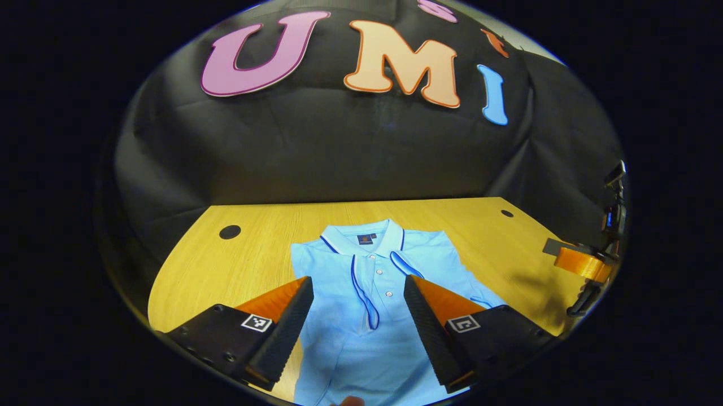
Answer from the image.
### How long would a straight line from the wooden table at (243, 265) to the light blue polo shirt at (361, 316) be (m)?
0.205 m

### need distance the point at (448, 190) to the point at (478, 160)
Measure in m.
0.158 m

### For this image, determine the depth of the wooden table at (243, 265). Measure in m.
0.234 m

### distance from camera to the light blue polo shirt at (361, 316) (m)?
0.175 m

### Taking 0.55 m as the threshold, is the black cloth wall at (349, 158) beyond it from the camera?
no

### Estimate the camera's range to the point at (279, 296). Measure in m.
0.103 m

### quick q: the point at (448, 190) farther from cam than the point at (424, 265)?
yes

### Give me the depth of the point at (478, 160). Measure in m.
0.479 m

